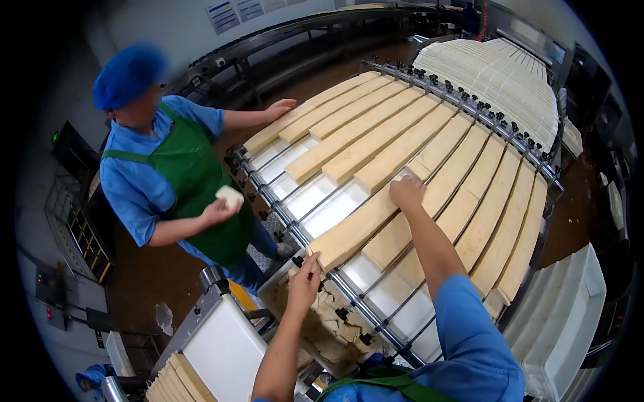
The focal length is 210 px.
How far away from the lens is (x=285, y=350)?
12.94 inches

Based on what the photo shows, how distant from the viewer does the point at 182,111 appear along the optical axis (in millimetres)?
553

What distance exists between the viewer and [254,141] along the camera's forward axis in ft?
2.604

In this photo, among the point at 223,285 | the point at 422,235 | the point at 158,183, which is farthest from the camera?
the point at 223,285

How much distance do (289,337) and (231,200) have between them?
1.486 feet

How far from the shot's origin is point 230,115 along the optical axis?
73.4 cm

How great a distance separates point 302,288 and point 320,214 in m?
0.272

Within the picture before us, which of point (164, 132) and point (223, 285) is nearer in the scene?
point (164, 132)

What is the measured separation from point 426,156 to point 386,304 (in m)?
0.477

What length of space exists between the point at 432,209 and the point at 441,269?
23.4cm

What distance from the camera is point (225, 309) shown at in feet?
1.908

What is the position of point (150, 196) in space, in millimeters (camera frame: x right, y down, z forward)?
(-541, -41, 447)

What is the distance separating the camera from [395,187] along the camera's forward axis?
0.533m

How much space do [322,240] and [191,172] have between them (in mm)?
482

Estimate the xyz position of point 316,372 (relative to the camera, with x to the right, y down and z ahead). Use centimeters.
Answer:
(-6.5, 88.1, 85.5)

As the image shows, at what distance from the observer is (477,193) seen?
519 millimetres

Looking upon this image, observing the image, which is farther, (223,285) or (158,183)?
(223,285)

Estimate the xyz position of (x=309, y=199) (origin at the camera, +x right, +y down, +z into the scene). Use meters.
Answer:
(-0.064, -0.034, 0.667)

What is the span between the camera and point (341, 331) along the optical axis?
2.766ft

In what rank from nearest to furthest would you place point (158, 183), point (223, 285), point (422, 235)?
point (422, 235), point (158, 183), point (223, 285)

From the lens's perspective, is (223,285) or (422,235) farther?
(223,285)

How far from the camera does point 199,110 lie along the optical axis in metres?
0.629

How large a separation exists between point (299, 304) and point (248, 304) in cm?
123.9
